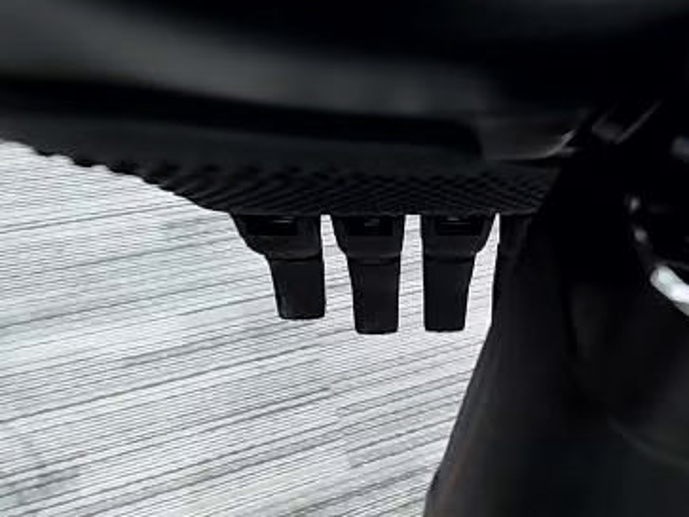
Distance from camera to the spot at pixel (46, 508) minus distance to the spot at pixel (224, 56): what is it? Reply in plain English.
0.494 meters, approximately.
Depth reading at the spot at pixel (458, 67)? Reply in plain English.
The spot at pixel (458, 67) sits about 0.056 meters away.
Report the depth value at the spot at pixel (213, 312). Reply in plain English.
Depth: 0.603 meters.
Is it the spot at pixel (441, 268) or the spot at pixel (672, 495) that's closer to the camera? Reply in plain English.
the spot at pixel (672, 495)
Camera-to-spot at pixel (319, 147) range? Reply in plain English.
Its depth is about 0.068 meters.
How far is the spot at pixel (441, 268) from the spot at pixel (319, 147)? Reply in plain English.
roughly 0.076 meters
